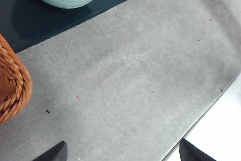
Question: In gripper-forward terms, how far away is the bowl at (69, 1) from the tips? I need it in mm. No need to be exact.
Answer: Something like 204 millimeters.

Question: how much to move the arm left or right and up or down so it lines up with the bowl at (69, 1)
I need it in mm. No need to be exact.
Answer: Correction is 71 millimeters left and 82 millimeters up.

